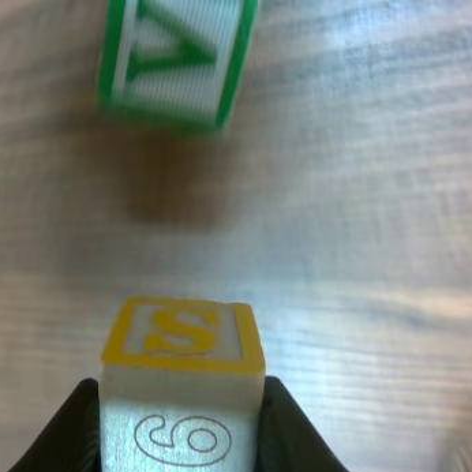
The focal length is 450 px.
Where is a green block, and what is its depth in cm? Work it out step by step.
Position in the image: (178, 40)
Opposite edges: (104, 47), (242, 67)
Apparent size = √((242 − 104)² + (67 − 47)²) = 139 px
True size ≈ 2.8 cm
Distance from the camera = focal length × true size / apparent size = 450 × 2.8 / 139 = 9.1 cm
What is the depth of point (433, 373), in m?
0.149
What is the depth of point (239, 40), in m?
0.087
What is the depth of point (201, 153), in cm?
12.8
